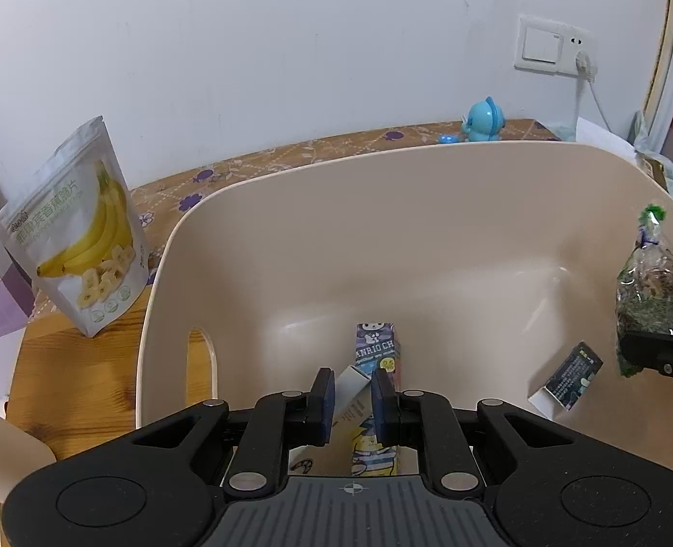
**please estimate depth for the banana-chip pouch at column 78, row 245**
The banana-chip pouch at column 78, row 245 sits about 0.229m away.

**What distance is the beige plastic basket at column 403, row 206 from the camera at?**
That's 0.213m.

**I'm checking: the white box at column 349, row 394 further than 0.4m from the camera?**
no

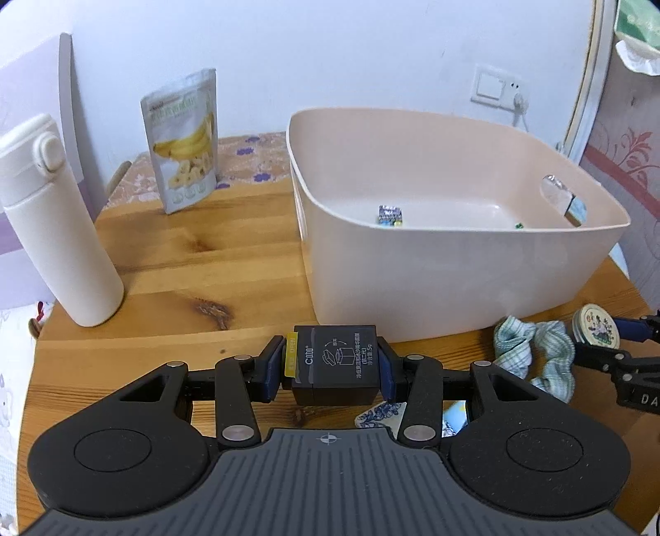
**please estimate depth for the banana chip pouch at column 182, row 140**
The banana chip pouch at column 182, row 140 sits about 0.295m away.

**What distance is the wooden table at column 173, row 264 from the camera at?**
That's 0.275m.

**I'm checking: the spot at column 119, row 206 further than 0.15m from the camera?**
yes

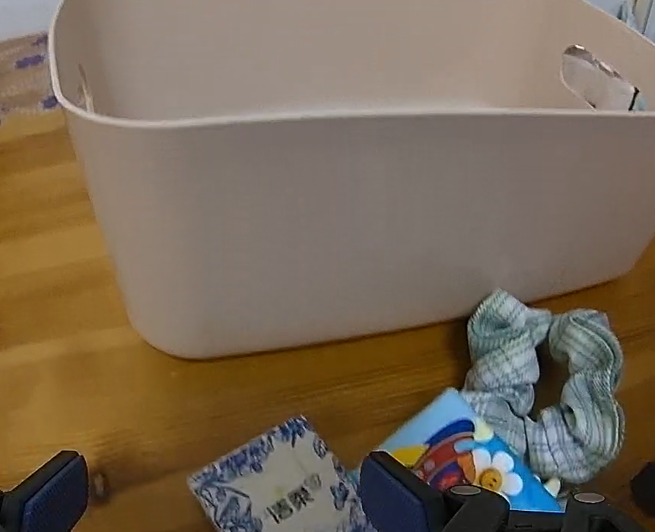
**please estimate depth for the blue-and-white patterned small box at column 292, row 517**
The blue-and-white patterned small box at column 292, row 517 sits about 0.163m away.

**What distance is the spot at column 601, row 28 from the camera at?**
That's 0.297m.

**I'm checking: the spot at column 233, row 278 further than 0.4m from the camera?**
no

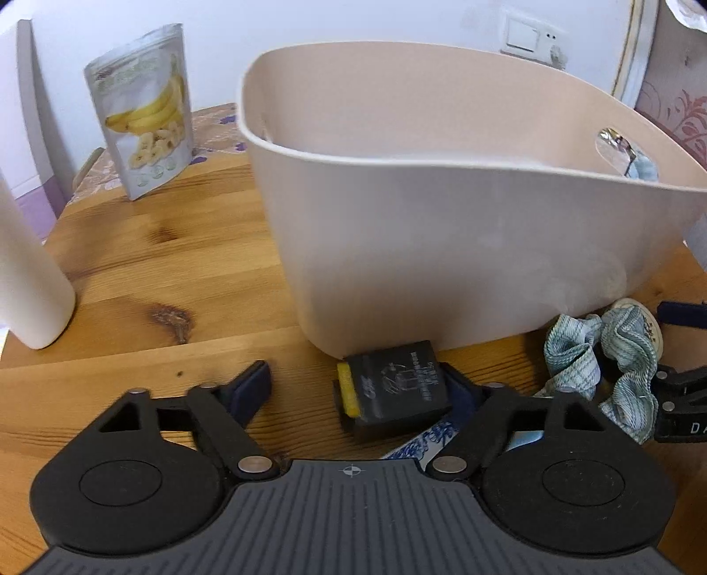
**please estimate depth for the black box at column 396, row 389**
The black box at column 396, row 389 sits about 0.126m away.

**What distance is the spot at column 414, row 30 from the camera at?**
That's 0.398m.

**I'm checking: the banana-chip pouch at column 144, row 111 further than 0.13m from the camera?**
yes

